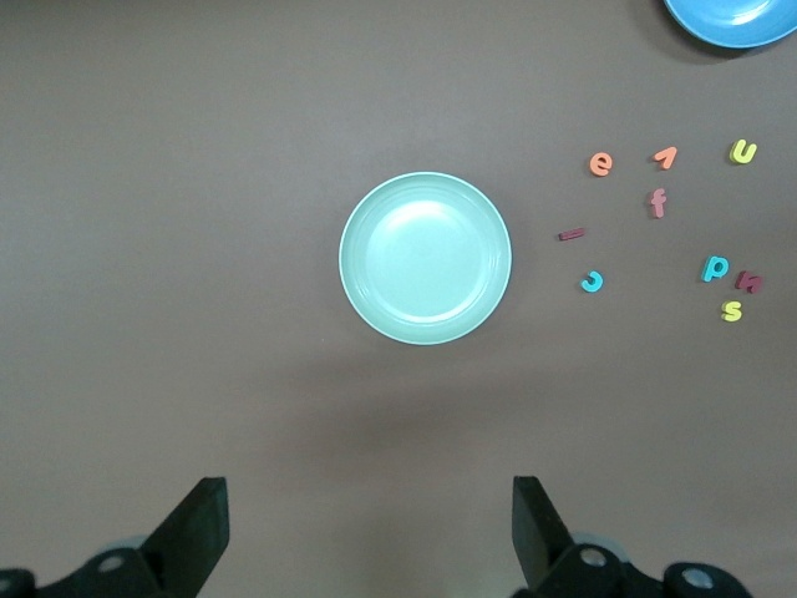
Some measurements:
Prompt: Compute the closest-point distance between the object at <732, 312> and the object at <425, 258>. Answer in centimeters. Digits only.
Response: 27.0

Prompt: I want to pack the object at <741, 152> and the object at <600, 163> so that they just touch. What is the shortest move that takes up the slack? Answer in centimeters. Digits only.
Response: 14.0

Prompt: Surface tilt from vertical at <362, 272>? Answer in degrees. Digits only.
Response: 63

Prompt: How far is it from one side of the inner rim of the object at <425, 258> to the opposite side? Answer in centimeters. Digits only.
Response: 18.6

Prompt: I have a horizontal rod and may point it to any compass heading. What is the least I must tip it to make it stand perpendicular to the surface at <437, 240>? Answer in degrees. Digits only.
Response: 89

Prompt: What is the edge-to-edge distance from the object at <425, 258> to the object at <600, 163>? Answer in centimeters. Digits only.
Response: 12.1

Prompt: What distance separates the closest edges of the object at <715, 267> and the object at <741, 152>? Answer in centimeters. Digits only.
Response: 10.8

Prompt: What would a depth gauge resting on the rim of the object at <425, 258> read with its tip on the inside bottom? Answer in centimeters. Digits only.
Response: 1.9

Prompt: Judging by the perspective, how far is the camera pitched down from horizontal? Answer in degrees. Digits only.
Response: 82

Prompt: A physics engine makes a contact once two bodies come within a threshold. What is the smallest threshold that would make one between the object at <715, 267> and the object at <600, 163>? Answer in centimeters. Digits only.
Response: 16.2

